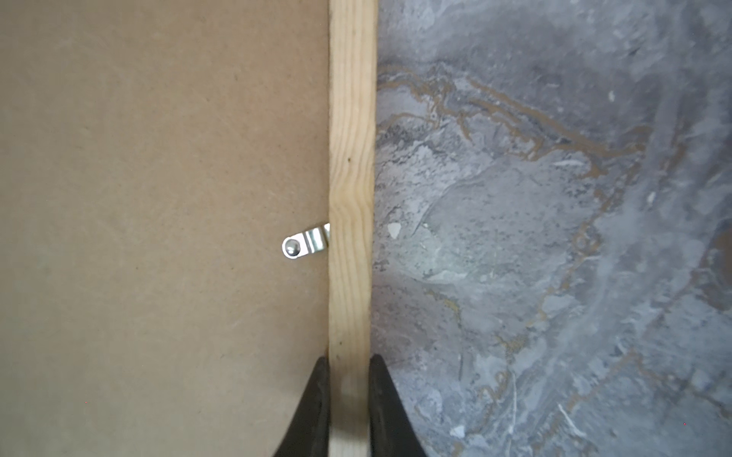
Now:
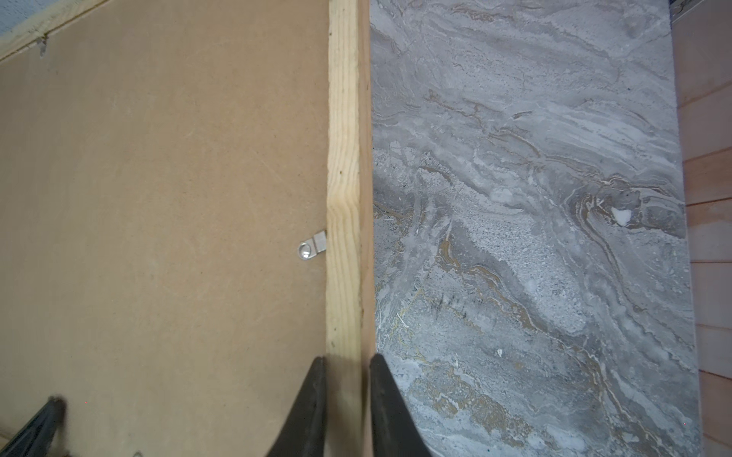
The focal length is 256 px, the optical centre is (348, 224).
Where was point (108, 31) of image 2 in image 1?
out of view
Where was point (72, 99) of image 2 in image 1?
out of view
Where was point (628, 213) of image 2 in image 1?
out of view
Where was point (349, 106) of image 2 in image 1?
moved
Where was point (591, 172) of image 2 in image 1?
out of view
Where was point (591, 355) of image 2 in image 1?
out of view
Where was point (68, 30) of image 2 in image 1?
out of view
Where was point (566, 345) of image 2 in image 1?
out of view
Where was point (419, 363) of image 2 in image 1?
out of view
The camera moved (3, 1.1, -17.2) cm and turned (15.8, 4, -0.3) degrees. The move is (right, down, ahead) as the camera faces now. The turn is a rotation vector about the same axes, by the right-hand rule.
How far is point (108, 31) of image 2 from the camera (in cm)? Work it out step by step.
In image 1: out of view, so can't triangulate
Depth by eye ≈ 18.7 cm
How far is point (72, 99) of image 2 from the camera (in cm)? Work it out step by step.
In image 1: out of view, so can't triangulate
Depth by eye ≈ 19.1 cm
